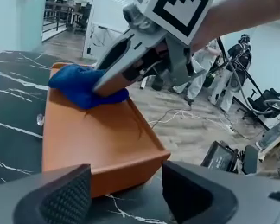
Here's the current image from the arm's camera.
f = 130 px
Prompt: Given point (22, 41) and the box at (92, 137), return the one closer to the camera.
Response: the box at (92, 137)

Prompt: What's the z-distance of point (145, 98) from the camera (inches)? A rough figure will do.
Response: 77 in

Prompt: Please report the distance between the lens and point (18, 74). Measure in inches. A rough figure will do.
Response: 11 in

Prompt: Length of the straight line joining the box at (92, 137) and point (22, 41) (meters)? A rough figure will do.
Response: 2.29 m

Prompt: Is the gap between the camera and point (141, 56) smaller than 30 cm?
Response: yep

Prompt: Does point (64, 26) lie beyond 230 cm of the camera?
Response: yep

